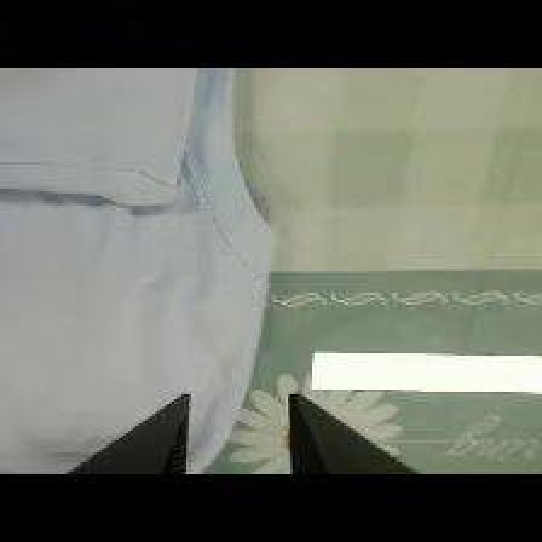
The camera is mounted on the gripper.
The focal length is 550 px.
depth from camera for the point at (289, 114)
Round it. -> 11in
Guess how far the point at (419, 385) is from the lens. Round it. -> 15in
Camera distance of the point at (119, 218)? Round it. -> 12in
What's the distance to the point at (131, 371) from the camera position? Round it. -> 15in
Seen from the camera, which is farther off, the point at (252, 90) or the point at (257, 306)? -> The point at (257, 306)
